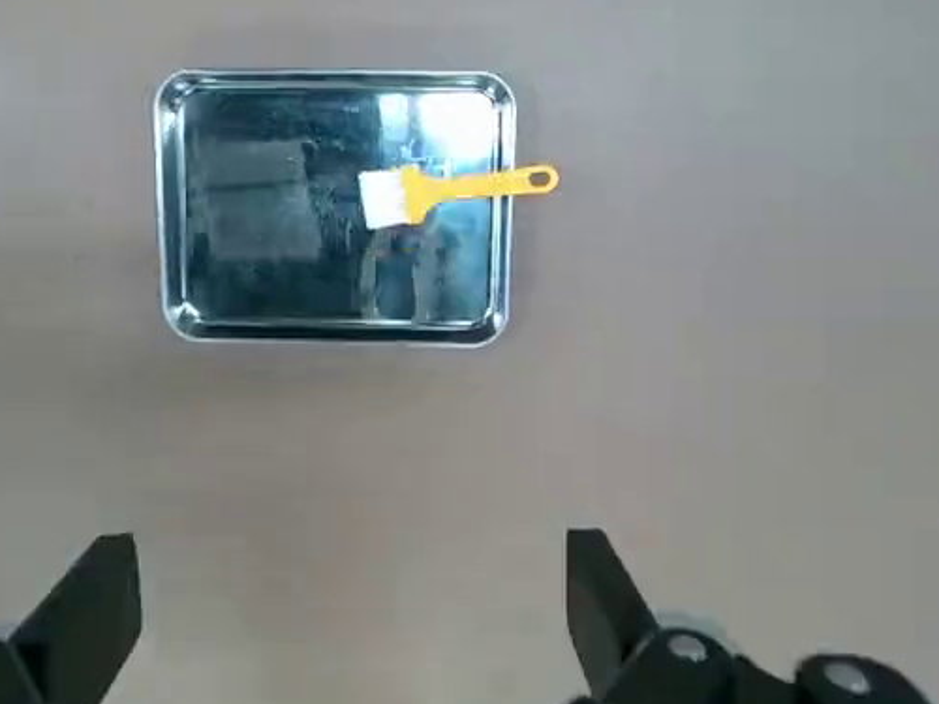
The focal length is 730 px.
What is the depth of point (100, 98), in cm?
55.8
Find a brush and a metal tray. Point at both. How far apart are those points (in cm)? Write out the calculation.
Brush: at (402, 194), depth ≈ 55.8 cm
Metal tray: at (273, 258), depth ≈ 57.4 cm
Difference across the image ≈ 11.3 cm
Depth difference = 57.4 − 55.8 = 1.6 cm
Straight-line distance = √(difference across the image² + depth difference²) = √(11.3² + 1.6²) = 11.4 cm
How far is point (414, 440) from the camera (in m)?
0.59
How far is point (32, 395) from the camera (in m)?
0.60
